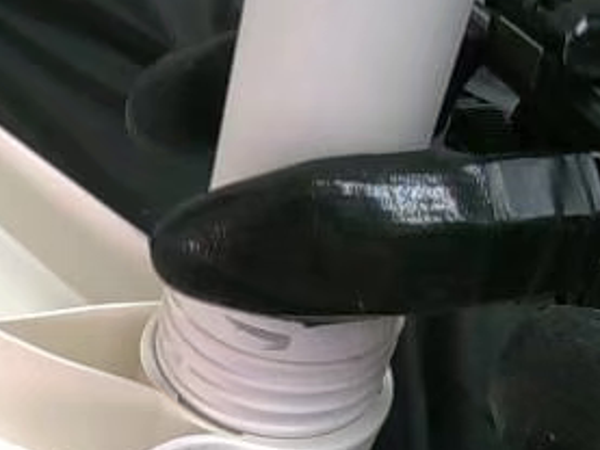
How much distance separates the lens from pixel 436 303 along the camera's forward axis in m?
0.146

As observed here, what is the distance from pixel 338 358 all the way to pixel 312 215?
0.139 ft

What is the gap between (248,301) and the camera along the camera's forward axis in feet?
0.502

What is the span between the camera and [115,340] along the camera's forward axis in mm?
202

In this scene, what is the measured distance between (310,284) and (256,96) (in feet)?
0.116

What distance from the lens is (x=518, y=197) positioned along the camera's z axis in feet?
0.475

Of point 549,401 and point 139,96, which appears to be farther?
point 139,96

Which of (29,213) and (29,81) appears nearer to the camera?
(29,213)

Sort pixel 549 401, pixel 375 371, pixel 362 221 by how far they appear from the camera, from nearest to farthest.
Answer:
1. pixel 549 401
2. pixel 362 221
3. pixel 375 371

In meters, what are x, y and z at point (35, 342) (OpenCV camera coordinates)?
(-0.059, 0.026, 0.190)

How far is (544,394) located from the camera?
9.4cm

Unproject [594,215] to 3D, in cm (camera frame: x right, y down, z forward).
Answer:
(4.4, -0.1, 14.3)

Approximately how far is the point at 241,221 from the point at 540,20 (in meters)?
0.062

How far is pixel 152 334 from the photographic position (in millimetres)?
189

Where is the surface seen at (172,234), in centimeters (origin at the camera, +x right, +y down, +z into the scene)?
(-2.3, 0.2, 15.5)

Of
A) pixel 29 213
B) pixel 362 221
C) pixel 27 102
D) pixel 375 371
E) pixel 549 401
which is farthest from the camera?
pixel 27 102

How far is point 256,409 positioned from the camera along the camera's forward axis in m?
0.175

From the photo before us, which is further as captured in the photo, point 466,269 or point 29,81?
point 29,81

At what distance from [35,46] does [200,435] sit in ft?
0.789

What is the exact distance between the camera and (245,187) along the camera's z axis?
0.483 ft

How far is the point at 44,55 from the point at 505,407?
0.989 ft

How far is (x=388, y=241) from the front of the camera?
0.139 meters

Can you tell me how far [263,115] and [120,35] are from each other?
0.252 meters
